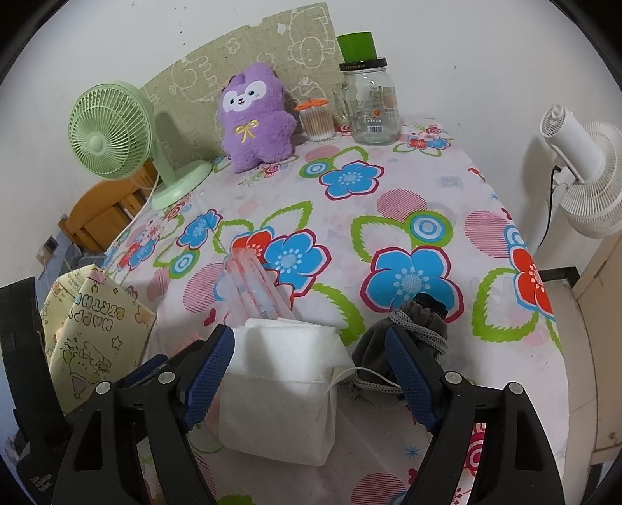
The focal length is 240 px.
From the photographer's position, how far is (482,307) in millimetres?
141

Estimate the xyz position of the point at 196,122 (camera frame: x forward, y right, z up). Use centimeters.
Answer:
(45.7, -27.2, 34.6)

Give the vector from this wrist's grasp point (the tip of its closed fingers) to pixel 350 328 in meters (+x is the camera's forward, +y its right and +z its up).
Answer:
(0.036, 0.028, -0.008)

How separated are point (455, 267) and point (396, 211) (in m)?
0.088

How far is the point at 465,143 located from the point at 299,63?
0.395m

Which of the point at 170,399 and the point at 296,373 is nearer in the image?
the point at 170,399

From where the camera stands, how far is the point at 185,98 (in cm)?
40.3

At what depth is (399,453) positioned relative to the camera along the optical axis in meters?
0.101

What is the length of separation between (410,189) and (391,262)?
4.29 inches

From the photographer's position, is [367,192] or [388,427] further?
[367,192]

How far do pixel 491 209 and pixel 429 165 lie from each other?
0.354ft

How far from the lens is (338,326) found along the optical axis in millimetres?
169

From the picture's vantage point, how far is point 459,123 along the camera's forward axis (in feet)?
1.230

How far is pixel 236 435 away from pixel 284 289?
0.125 meters

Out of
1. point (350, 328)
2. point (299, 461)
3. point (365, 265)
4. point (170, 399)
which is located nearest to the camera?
point (170, 399)

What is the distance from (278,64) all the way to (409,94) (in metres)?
0.267

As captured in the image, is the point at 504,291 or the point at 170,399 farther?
the point at 504,291

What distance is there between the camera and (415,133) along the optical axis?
0.337m

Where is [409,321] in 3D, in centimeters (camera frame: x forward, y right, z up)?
(11.8, 5.3, -3.0)

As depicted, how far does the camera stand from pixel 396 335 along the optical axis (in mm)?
100

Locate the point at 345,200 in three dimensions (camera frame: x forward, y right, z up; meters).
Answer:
(0.260, 0.041, 0.073)

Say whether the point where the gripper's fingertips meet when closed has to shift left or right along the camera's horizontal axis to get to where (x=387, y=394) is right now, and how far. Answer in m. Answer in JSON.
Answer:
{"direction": "right", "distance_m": 0.044}

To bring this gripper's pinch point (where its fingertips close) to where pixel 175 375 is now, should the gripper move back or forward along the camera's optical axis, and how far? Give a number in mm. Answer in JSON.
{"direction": "back", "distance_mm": 58}

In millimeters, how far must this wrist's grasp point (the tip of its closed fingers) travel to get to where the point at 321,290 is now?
67

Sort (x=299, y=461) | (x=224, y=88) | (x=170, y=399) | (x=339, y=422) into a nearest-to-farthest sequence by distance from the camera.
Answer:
(x=170, y=399) → (x=299, y=461) → (x=339, y=422) → (x=224, y=88)

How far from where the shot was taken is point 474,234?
7.16 inches

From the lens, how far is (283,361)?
126 mm
